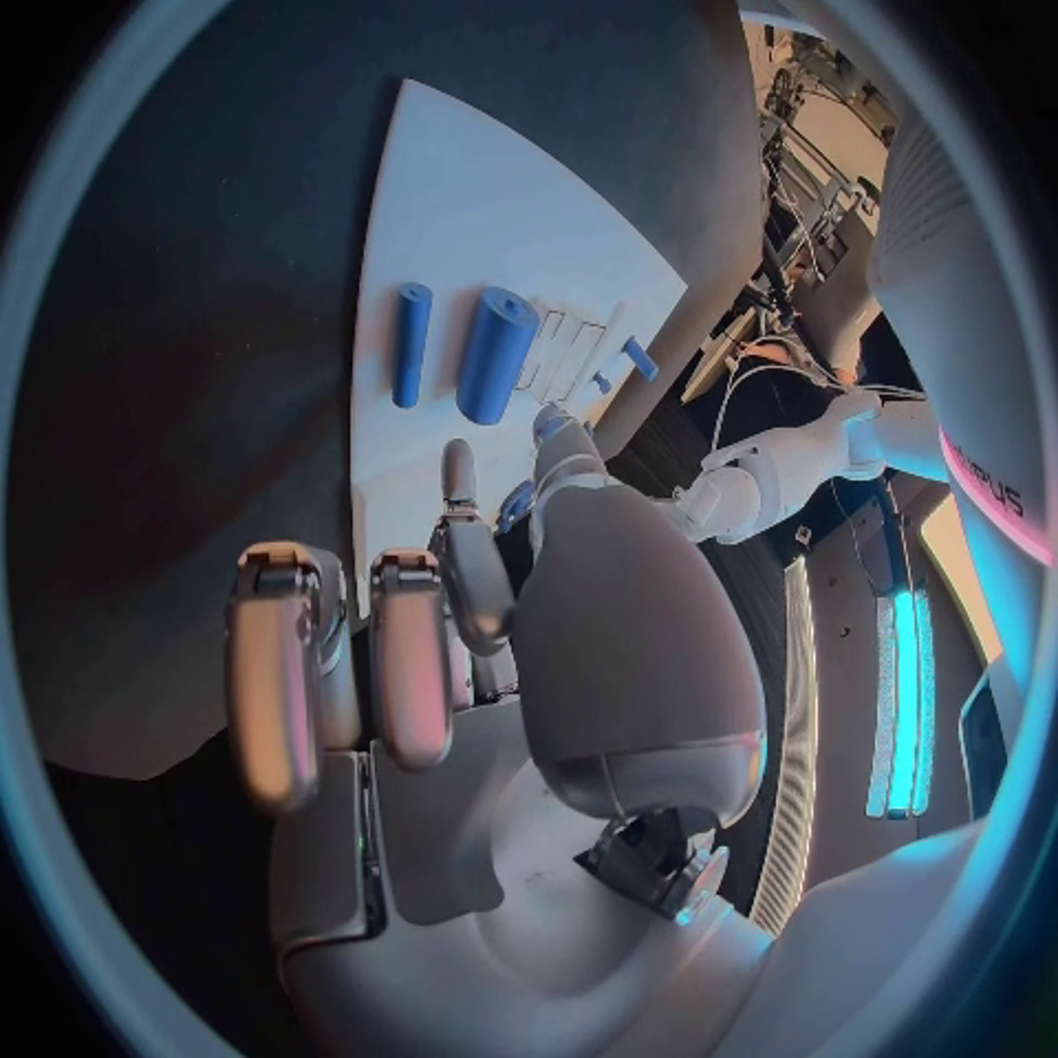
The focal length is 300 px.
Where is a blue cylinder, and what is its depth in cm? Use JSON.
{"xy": [505, 325], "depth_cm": 13.1}
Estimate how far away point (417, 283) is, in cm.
10.9
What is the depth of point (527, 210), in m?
0.113
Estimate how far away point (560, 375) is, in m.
0.222
